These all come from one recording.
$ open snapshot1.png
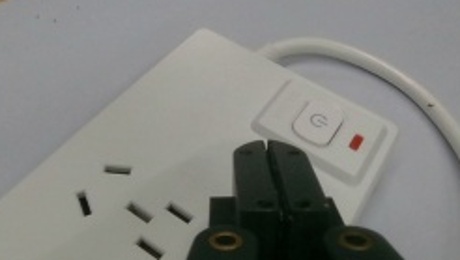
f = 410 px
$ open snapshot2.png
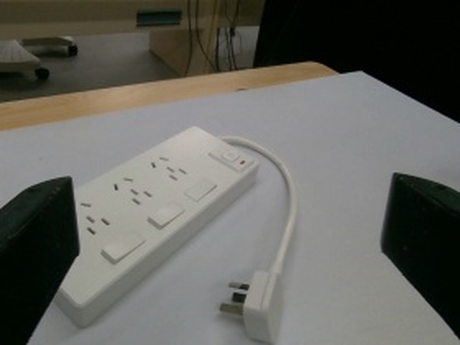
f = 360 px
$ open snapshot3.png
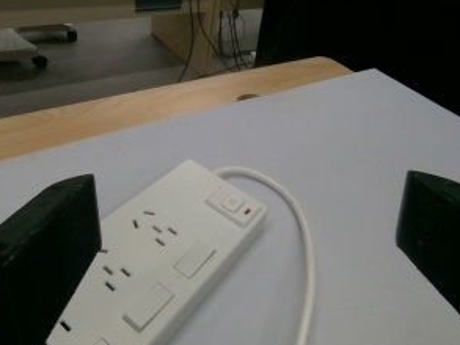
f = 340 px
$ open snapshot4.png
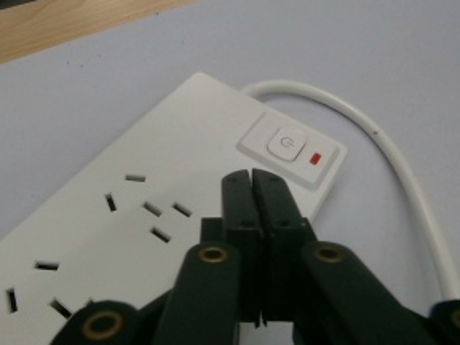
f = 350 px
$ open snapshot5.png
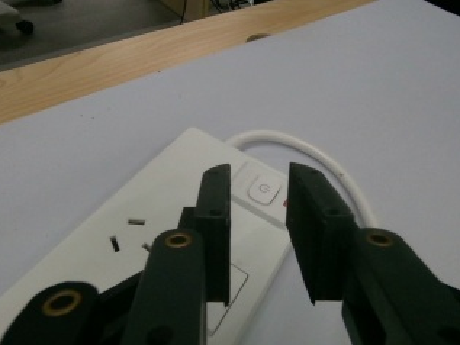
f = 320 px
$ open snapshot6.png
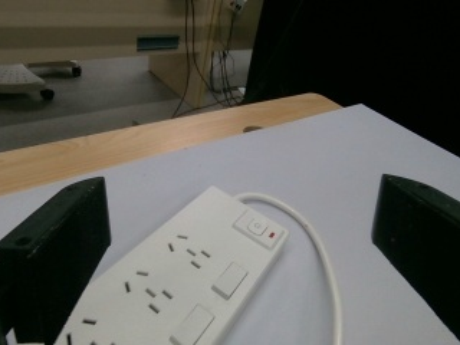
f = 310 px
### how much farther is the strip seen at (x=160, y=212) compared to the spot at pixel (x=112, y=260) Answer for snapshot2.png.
4.1 cm

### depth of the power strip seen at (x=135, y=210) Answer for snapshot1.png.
11.3 cm

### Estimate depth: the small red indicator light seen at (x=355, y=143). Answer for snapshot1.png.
13.1 cm

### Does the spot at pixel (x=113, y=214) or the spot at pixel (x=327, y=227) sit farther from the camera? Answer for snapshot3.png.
the spot at pixel (x=327, y=227)

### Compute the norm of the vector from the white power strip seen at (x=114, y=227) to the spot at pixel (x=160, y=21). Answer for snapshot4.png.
17.2 cm

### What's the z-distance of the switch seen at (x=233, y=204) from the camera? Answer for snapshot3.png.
26.8 cm

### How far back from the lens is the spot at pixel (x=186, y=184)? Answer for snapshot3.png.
27.8 cm

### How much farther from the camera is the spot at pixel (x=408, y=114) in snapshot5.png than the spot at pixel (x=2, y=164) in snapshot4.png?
10.3 cm

